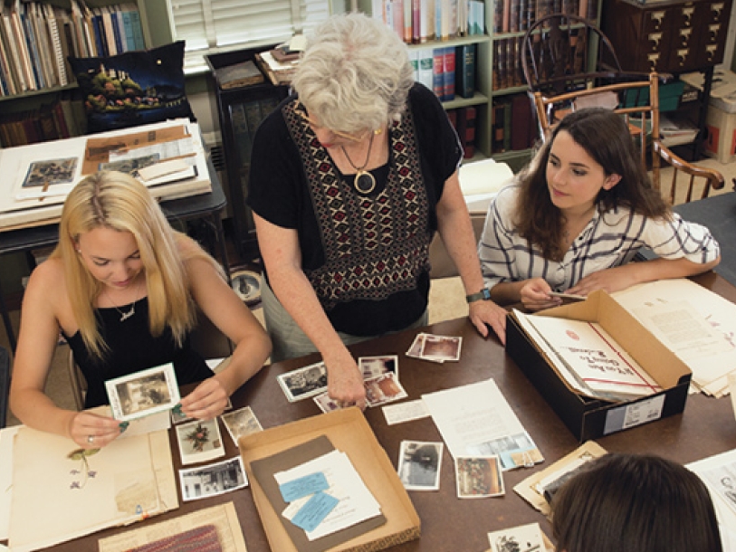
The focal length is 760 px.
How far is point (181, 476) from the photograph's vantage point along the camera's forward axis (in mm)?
1521

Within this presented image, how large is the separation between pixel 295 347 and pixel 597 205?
2.96 feet

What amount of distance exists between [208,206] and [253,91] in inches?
42.2

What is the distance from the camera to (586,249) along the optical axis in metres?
2.06

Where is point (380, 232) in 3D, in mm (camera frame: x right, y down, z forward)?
(31, -105, 1820)

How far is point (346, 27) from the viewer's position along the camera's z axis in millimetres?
1579

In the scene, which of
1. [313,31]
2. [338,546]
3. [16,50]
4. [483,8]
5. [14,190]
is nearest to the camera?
[338,546]

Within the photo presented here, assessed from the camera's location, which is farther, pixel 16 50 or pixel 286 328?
pixel 16 50

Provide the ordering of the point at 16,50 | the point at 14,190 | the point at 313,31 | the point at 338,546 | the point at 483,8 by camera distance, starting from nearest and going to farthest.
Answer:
the point at 338,546, the point at 313,31, the point at 14,190, the point at 16,50, the point at 483,8

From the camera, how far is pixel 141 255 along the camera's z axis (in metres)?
1.81

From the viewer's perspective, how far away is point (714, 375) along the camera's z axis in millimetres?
1649

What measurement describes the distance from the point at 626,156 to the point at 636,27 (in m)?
2.47

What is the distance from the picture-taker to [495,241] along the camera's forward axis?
7.01 ft

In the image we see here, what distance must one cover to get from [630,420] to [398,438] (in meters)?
0.47

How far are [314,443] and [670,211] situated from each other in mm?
1207

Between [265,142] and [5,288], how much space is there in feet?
8.91

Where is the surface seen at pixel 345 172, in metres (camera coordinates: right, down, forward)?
(-0.05, -0.23, 1.73)

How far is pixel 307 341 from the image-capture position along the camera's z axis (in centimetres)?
197

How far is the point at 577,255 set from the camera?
2.06m

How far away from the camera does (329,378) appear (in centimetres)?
168

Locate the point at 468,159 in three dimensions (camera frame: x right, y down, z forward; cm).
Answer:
(60, -70, 453)

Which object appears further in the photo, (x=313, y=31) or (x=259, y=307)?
(x=259, y=307)

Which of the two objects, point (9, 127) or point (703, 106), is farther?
point (703, 106)
